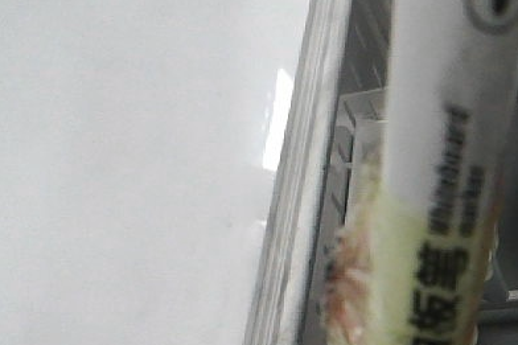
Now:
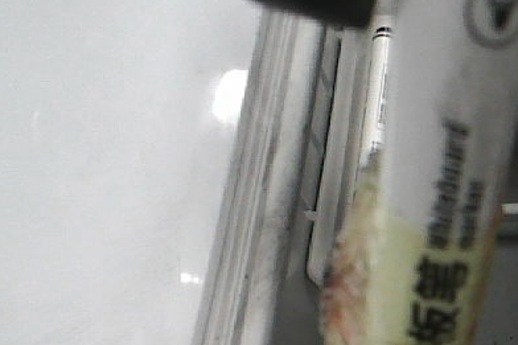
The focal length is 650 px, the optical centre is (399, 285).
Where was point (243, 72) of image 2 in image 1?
[262, 222]
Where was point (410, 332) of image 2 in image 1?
moved
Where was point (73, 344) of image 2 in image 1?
out of view
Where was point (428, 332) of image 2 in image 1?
moved
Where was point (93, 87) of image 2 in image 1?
[151, 246]
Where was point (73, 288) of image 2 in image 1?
out of view
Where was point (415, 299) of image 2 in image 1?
moved
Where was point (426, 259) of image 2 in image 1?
moved
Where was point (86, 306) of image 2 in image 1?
out of view
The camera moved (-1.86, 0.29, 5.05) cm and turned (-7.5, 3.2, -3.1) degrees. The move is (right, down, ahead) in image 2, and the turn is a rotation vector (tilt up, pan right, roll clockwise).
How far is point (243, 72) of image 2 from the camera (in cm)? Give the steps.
Match in image 1: (262, 222)
Lens distortion: small
Corrected for the turn = (262, 222) rotated by (7.5, -3.2, 3.1) degrees = (226, 124)
Disparity in y = 124 − 72 = 52 px
Pixels from centre = 124 − 285 = -161 px
Depth = (focal length × move down − pixels from centre × move ahead) ÷ disparity = (650 × 0.29 − (-161) × 5.05) ÷ 52 = (188.5 − (-813.05)) ÷ 52 = 1001.55 ÷ 52 = 19.3 cm
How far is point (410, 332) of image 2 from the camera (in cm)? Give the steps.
Match in image 1: it moved, so can't triangulate
Depth ≈ 8.0 cm
